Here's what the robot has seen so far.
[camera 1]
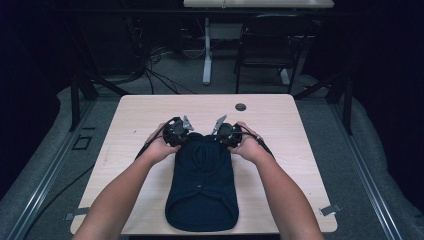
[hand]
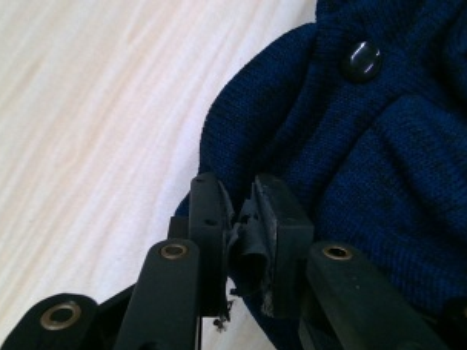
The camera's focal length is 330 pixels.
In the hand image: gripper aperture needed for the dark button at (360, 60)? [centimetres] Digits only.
1
